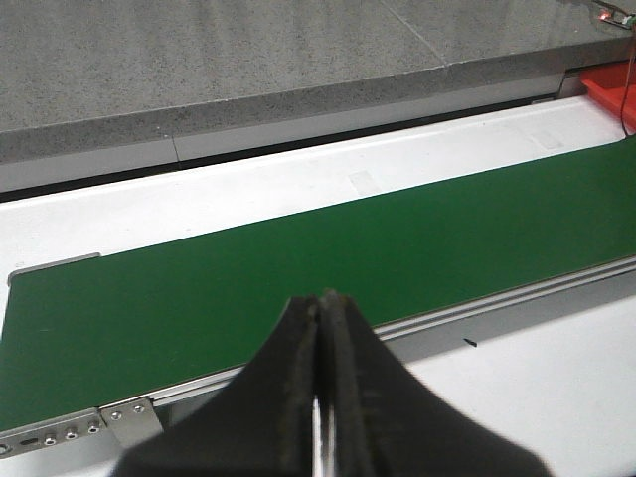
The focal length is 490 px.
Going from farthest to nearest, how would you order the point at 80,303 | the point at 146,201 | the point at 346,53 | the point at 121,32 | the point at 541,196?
the point at 121,32, the point at 346,53, the point at 146,201, the point at 541,196, the point at 80,303

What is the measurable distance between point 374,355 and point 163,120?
0.558m

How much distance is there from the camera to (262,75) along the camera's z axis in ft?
2.088

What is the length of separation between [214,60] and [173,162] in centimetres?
15.3

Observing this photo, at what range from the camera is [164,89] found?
24.04 inches

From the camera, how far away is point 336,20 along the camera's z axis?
2.512ft

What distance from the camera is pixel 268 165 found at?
2.147ft

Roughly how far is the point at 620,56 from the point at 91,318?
0.785m

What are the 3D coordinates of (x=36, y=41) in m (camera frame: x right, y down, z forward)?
(-0.417, -0.259, 0.725)

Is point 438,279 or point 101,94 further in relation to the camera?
point 101,94

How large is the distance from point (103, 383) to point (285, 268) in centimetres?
16.7

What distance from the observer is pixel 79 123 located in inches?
22.23

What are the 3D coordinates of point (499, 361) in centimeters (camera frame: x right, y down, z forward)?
(16.3, 13.0, 44.2)

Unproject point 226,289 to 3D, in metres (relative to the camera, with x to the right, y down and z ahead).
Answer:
(-0.080, 0.063, 0.421)

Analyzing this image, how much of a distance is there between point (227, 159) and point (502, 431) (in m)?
0.460

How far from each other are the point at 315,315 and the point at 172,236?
48.1 cm

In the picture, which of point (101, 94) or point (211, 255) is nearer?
point (211, 255)

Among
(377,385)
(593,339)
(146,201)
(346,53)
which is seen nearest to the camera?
(377,385)

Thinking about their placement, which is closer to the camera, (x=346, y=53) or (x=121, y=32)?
(x=346, y=53)

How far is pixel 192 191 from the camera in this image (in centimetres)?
61.8

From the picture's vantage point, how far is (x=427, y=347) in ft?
1.489

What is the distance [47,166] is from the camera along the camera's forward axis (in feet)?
1.964

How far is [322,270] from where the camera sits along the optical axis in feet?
1.421
